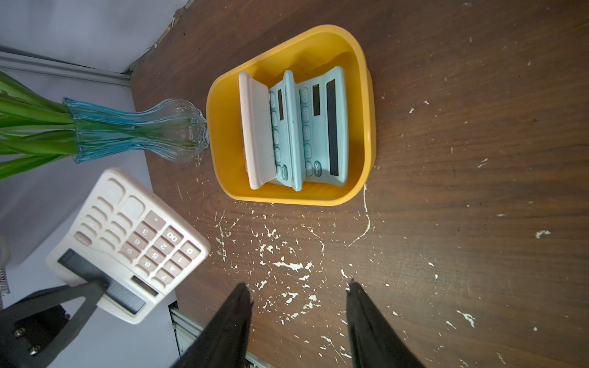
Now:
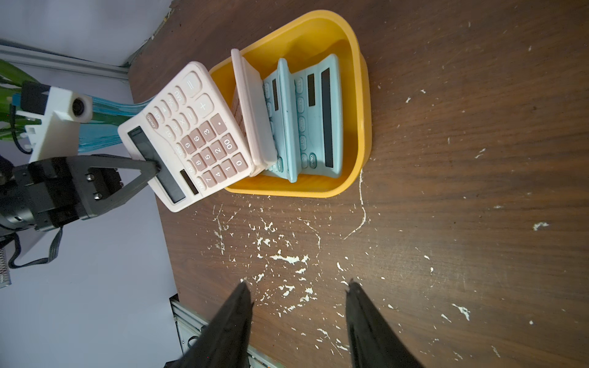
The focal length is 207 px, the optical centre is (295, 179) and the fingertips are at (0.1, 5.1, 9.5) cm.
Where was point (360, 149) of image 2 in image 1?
[366, 159]
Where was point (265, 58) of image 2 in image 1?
[271, 68]
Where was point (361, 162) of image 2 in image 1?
[367, 172]
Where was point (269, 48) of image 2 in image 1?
[275, 60]
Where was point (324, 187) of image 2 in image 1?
[329, 195]
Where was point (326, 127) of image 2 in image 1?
[331, 137]
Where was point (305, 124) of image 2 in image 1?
[310, 133]
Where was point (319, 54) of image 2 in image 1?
[324, 64]
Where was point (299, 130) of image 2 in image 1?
[304, 139]
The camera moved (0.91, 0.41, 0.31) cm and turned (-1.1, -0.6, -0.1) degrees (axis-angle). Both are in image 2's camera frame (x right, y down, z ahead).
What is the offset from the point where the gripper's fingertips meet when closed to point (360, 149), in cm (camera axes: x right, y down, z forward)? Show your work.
Same point in image 1: (366, 159)
Lens distortion: small
With the camera's turn undone = (366, 159) rotated by (1.1, 0.6, 0.1) degrees = (369, 155)
Disparity in x = 369 − 360 = 9 px, too small to triangulate
Depth ≈ 17.8 cm
Right of the camera = (x − centre x) × depth / focal length = (360 − 295) × 17.8 / 207 = 5.6 cm
Down from the camera = (y − centre y) × depth / focal length = (149 − 179) × 17.8 / 207 = -2.6 cm
From the fingertips = (right, down, depth) − fingertips = (5.6, -2.6, 17.8) − (0.1, 5.1, 9.5) = (5.5, -7.7, 8.3) cm
If I closed now, would that point be between the fingertips? no
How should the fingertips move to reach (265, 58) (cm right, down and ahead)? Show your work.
Same point in image 1: (271, 68)
Lens distortion: small
With the camera's turn undone = (271, 68) rotated by (1.1, 0.6, 0.1) degrees = (273, 63)
Disparity in x = 273 − 265 = 8 px, too small to triangulate
Depth ≈ 24.7 cm
Right of the camera ≈ -3.5 cm
Down from the camera ≈ -13.5 cm
From the fingertips = (right, down, depth) − fingertips = (-3.5, -13.5, 24.7) − (0.1, 5.1, 9.5) = (-3.6, -18.6, 15.2) cm
If I closed now, would that point be between the fingertips? no
